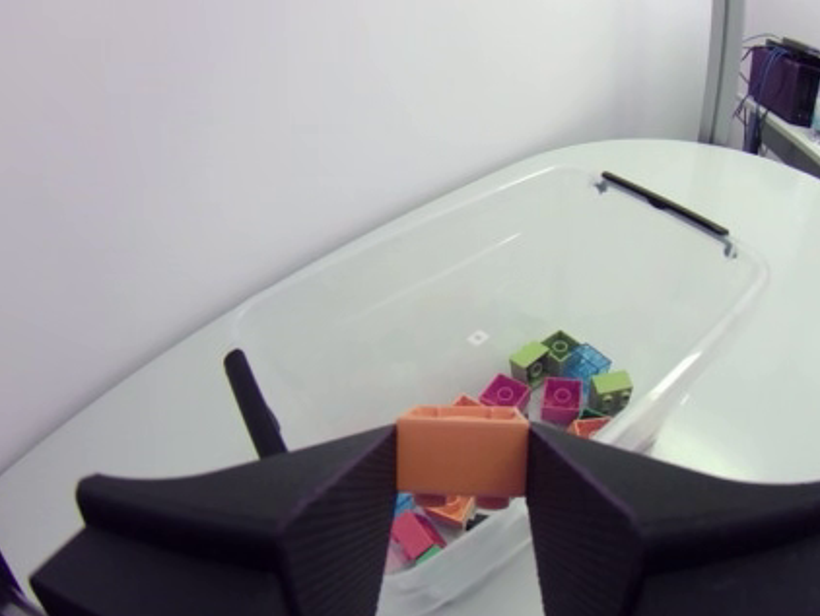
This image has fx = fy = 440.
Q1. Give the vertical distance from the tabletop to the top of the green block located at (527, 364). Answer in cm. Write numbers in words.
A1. Four centimetres

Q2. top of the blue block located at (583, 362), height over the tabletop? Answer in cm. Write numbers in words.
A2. Four centimetres

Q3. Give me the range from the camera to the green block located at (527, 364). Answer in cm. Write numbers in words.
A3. Thirty-seven centimetres

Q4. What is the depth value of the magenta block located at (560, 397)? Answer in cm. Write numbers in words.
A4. Thirty-five centimetres

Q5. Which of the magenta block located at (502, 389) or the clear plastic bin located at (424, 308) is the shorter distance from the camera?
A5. The clear plastic bin

